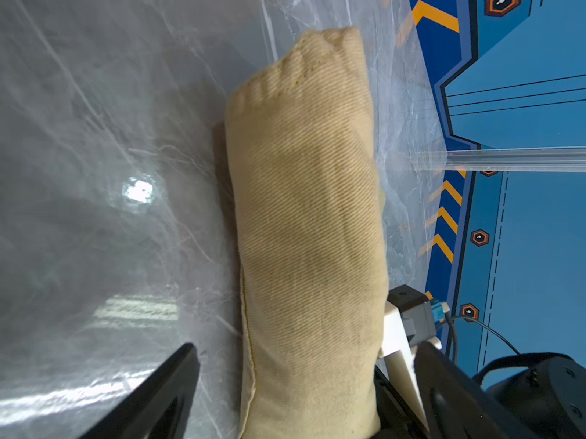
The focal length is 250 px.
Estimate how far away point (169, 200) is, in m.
0.127
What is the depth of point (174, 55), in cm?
12.1
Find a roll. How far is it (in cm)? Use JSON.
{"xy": [306, 209], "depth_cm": 11.3}
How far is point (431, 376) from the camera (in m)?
0.089
